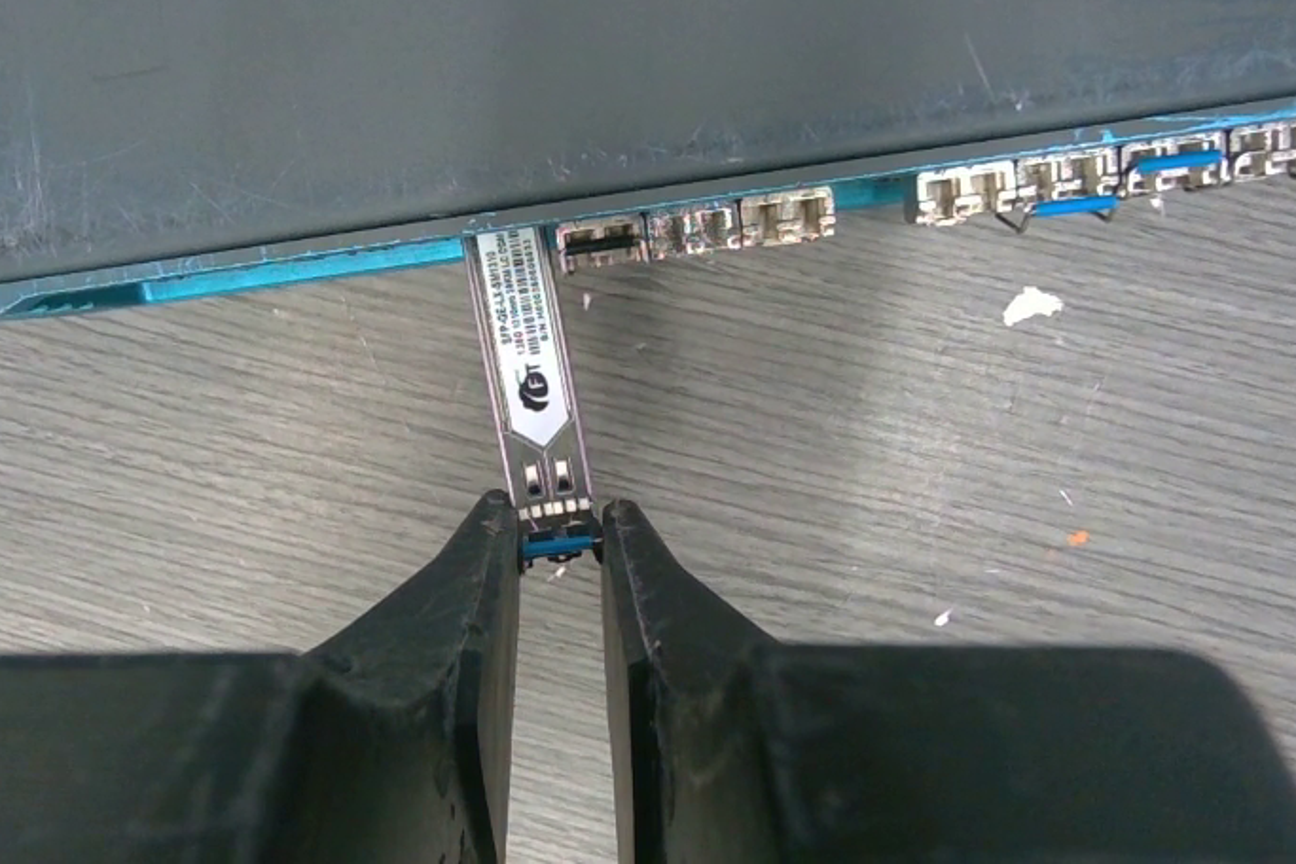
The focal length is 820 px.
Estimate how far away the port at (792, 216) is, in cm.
12.5
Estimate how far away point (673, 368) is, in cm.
16.1
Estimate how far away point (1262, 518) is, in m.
0.154
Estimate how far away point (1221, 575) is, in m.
0.156
